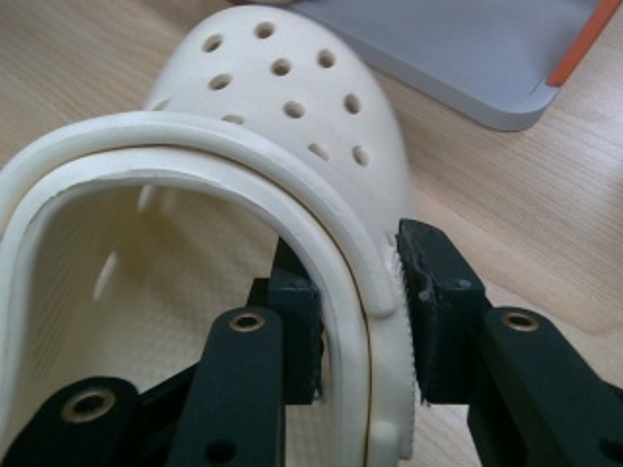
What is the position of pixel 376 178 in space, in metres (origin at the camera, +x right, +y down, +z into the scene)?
(0.019, -0.016, 0.122)

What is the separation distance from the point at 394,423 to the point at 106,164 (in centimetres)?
7.1

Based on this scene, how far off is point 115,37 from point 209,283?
167mm

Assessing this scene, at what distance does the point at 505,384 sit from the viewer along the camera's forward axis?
0.061 m

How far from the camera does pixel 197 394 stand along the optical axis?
56 millimetres

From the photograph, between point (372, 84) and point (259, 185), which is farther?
point (372, 84)

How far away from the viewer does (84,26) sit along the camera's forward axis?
25.2 centimetres

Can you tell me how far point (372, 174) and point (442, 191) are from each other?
81mm

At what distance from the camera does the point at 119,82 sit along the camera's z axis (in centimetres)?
23.0

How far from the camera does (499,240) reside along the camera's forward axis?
0.584 feet

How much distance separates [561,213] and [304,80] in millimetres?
131

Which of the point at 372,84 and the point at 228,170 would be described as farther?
the point at 372,84

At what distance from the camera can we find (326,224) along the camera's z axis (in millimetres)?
78

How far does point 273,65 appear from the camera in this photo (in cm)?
12.7

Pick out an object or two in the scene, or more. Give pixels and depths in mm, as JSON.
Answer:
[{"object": "cream clog", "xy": [285, 88], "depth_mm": 117}]

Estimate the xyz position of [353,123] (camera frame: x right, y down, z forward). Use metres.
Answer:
(0.013, -0.033, 0.126)

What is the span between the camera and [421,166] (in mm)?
197

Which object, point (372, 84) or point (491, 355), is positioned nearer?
point (491, 355)
